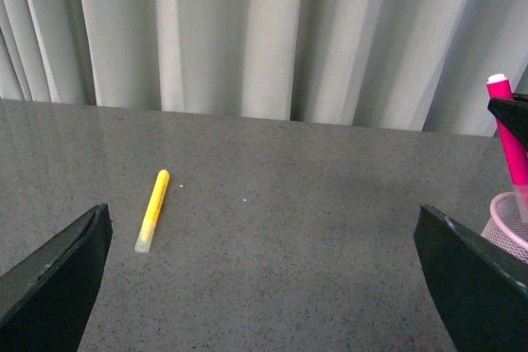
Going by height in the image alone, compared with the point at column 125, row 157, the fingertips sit lower.
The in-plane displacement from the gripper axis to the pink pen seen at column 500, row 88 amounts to 20.5 centimeters right and 4.1 centimeters down.
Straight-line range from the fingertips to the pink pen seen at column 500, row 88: 28.6 centimeters.
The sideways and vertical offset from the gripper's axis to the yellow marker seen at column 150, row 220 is 9.3 centimeters left and 22.6 centimeters down.
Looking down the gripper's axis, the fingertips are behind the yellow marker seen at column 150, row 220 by 25.2 centimeters.
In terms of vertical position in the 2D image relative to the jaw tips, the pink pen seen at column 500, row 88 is further up.
